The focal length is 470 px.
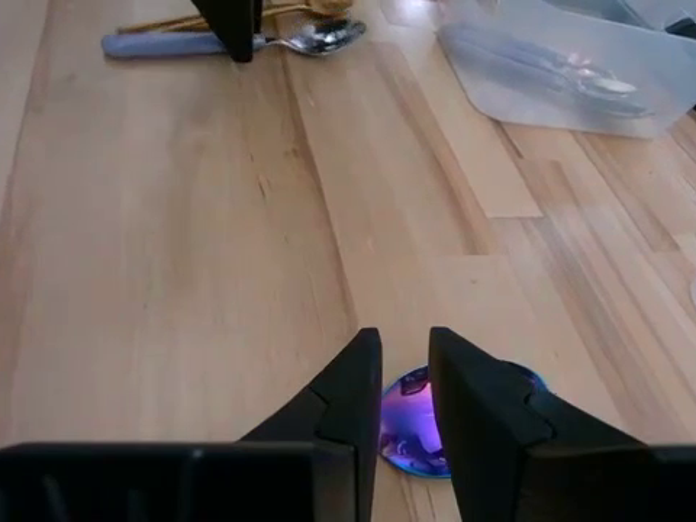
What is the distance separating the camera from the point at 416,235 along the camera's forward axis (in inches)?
9.60

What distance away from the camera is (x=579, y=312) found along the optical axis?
0.24 m

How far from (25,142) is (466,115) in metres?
0.26

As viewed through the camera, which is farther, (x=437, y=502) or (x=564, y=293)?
(x=564, y=293)

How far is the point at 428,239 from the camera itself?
244mm

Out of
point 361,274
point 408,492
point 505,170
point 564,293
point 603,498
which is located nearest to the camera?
point 603,498

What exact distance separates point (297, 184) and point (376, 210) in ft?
0.14

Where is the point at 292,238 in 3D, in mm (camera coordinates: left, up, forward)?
(26, 10, 223)

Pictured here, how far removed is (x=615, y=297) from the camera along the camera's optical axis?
25.2 cm

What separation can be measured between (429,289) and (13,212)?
7.10 inches

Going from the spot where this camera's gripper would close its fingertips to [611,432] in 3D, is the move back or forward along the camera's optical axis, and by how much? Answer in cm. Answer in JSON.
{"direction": "back", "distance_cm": 4.8}

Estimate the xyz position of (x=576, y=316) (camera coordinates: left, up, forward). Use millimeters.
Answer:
(-117, -29, 237)

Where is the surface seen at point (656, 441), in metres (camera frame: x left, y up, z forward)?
(-0.138, -0.081, 0.204)

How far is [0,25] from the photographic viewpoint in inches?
10.31

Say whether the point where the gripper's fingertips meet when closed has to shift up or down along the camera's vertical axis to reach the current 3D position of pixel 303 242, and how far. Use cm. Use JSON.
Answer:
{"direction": "up", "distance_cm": 2.8}

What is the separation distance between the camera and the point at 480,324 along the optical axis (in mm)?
219

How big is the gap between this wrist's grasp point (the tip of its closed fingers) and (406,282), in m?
0.12

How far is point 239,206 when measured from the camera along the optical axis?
0.744 ft

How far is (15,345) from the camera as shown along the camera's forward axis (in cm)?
16.6

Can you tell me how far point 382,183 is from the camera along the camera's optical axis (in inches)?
10.29

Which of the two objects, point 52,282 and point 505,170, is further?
point 505,170

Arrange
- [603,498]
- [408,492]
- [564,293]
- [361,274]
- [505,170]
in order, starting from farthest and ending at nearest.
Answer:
[505,170] → [564,293] → [361,274] → [408,492] → [603,498]

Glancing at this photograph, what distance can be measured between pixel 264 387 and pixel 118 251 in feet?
0.28

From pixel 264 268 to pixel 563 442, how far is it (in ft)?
0.54

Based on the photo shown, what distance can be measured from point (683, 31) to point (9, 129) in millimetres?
470

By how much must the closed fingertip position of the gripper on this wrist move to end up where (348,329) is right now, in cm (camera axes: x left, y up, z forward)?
(1.4, -1.0, 9.2)

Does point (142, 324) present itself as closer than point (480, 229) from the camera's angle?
Yes
